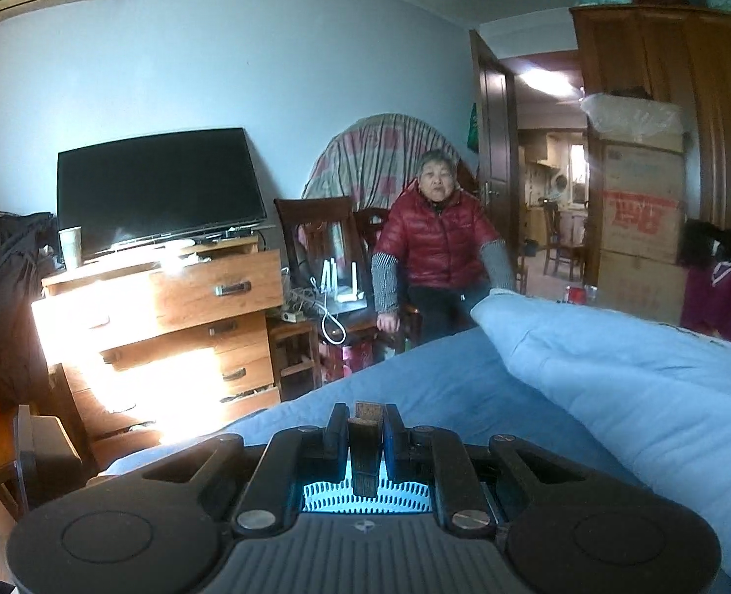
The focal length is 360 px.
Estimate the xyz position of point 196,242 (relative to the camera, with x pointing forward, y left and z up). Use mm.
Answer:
(1229, 616, 208)

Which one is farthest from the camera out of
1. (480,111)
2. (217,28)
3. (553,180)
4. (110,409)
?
(553,180)

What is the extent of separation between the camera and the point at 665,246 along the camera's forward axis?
3.834ft

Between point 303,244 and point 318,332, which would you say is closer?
point 318,332

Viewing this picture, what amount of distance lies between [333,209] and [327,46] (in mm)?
1009

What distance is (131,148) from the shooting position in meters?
1.26

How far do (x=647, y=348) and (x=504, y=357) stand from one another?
15.79 inches

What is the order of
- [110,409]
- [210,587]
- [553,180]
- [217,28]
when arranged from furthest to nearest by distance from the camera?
1. [553,180]
2. [217,28]
3. [110,409]
4. [210,587]

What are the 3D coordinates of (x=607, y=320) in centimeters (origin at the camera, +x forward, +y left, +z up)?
(79.1, -62.0, -4.9)

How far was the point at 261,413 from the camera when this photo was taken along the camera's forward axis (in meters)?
0.78

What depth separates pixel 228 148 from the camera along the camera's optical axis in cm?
150.5

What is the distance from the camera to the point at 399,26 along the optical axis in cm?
199.6

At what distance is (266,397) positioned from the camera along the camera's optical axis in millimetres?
1433

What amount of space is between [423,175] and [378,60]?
1063mm

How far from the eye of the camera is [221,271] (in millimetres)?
1069

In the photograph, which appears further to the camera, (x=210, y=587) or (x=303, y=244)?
(x=303, y=244)

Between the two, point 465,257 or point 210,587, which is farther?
point 465,257

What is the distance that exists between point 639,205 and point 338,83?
1682mm

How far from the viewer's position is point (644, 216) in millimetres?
1240

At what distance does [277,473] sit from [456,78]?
2924mm

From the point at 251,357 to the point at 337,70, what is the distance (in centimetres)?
162.6

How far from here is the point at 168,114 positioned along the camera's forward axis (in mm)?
1364

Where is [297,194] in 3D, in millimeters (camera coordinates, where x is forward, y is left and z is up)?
(1814, 349, 529)
